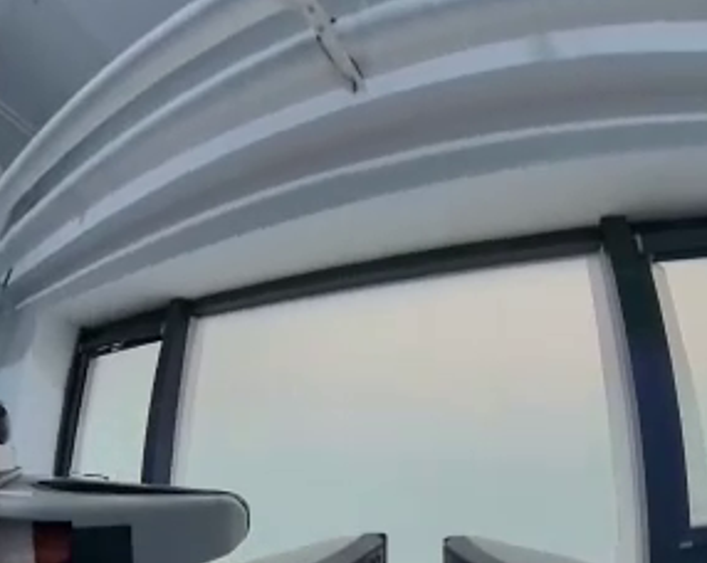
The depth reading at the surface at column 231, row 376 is 1387 mm.
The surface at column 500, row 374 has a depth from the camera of 924 mm.
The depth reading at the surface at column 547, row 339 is 906 mm.
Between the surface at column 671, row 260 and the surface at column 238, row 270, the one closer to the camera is the surface at column 671, row 260.
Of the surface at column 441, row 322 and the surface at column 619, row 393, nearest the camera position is the surface at column 619, row 393.
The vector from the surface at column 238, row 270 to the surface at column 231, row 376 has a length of 396 mm.
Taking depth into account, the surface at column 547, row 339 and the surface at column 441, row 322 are 315 mm apart.
